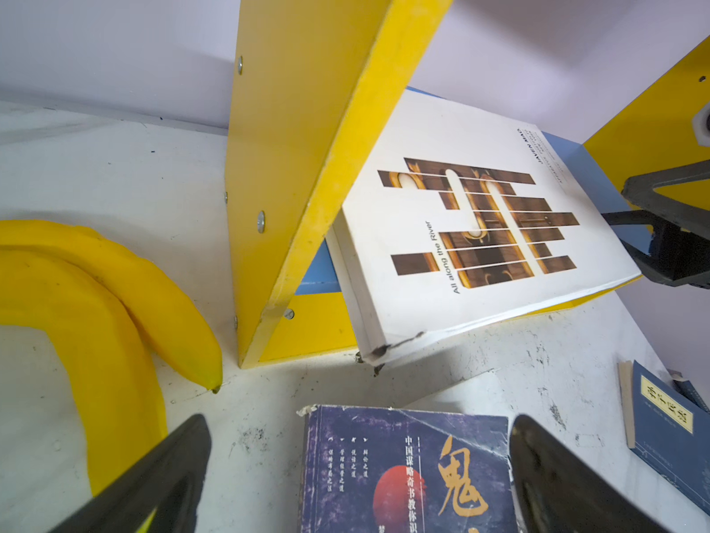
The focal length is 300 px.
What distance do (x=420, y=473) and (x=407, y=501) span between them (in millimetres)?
18

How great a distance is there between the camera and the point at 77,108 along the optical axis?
31.1cm

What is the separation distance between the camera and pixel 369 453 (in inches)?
8.08

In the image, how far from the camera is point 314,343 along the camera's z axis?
272mm

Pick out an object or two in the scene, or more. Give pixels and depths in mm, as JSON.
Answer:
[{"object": "dark old-man portrait book", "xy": [405, 471], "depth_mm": 205}]

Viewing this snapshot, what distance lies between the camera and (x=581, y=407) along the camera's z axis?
0.388 meters

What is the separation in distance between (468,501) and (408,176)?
0.209m

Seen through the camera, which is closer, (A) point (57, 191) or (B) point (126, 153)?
(A) point (57, 191)

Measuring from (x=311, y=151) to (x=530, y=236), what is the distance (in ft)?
0.571

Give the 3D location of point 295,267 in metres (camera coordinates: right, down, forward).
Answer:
(-0.025, 0.000, 0.128)

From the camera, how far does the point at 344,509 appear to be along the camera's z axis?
186 mm

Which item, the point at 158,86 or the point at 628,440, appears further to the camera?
the point at 628,440

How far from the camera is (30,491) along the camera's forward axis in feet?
0.585

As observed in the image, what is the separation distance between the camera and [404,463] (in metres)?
0.207

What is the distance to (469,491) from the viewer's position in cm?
20.9

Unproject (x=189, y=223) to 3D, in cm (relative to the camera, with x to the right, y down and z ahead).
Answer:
(-15.9, -3.9, 29.3)

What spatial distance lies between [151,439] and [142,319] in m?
0.069

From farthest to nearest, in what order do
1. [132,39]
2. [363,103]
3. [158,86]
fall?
[158,86], [132,39], [363,103]
